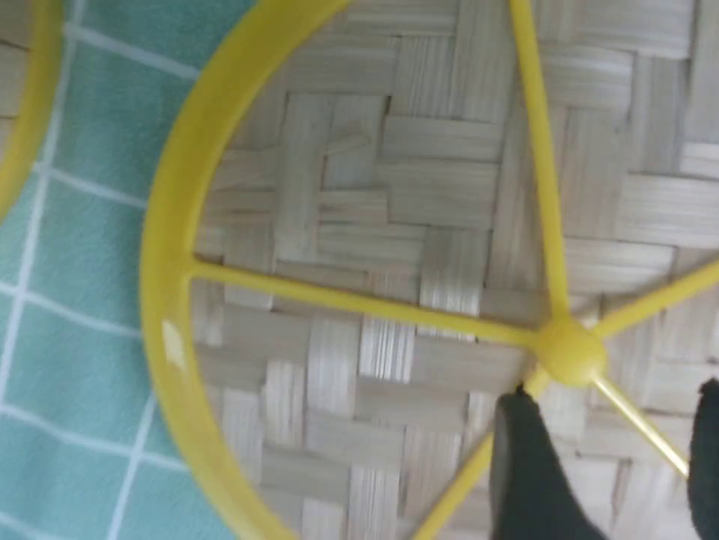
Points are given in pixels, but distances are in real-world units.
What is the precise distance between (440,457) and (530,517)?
119 millimetres

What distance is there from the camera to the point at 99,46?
19.7 centimetres

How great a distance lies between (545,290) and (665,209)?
0.119 feet

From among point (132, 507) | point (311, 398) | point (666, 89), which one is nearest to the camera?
point (666, 89)

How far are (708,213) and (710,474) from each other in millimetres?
96

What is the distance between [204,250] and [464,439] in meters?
0.093

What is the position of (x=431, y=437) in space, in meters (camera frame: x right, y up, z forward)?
(0.021, -0.049, 0.197)

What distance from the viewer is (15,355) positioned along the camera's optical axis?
221 mm

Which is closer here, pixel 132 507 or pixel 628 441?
pixel 628 441

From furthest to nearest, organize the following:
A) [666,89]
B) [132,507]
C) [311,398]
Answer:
[132,507], [311,398], [666,89]

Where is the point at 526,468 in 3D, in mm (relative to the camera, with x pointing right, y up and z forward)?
(22, -26, 89)

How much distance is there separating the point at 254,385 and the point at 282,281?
3.5 cm

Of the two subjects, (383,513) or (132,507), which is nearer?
(383,513)

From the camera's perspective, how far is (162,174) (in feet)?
0.622

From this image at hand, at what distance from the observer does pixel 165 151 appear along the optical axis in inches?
7.42

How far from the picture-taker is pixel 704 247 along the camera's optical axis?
0.180 m

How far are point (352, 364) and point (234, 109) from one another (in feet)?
0.256

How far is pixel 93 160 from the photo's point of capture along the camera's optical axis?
8.07 inches

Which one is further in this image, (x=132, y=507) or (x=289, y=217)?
(x=132, y=507)

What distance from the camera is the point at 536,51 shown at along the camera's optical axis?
17.5 cm

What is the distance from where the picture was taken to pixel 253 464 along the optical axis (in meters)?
0.207

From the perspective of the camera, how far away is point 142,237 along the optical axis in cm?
19.4

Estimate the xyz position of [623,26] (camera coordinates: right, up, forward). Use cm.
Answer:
(6.6, 6.1, 17.4)
